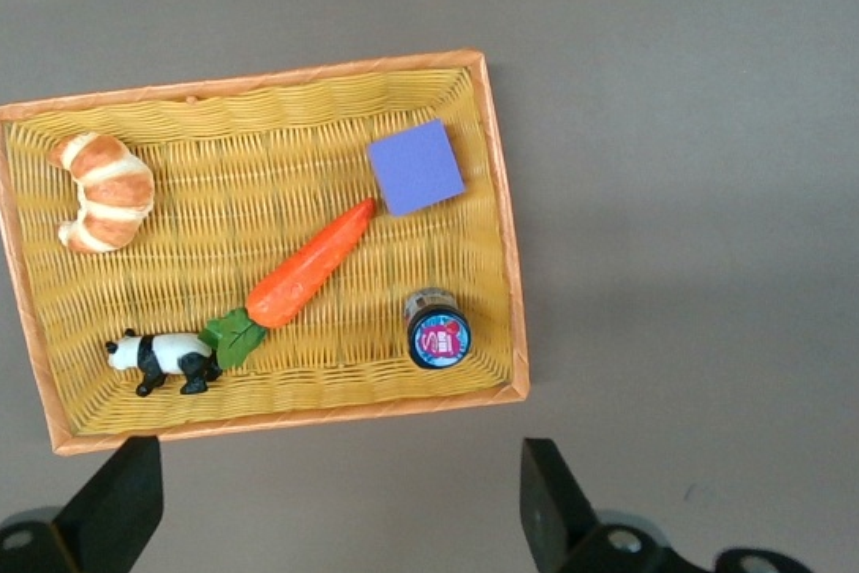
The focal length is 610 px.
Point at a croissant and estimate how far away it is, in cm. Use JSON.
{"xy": [112, 177], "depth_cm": 48.6}
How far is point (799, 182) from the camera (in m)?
0.544
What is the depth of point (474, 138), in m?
0.490
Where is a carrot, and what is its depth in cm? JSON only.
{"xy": [277, 299], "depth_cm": 50.2}
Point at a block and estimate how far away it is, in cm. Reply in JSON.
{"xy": [414, 161], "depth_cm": 47.4}
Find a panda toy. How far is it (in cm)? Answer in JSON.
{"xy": [158, 355], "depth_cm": 51.8}
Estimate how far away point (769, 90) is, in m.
0.536
